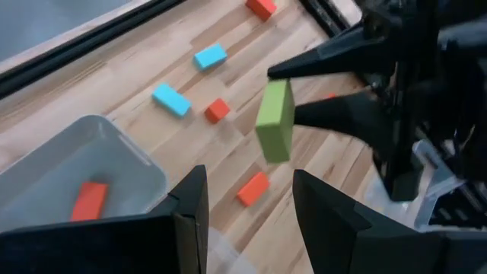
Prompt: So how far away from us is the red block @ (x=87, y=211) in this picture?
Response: approx. 31.5 centimetres

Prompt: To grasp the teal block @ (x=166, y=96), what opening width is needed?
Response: approx. 3.1 centimetres

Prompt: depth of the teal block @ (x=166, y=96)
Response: approx. 41.0 centimetres

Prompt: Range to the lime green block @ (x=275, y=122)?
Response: approx. 12.7 centimetres

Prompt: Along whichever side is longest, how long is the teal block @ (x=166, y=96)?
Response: approx. 6.3 centimetres

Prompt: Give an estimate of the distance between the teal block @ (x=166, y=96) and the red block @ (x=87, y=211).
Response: approx. 20.4 centimetres

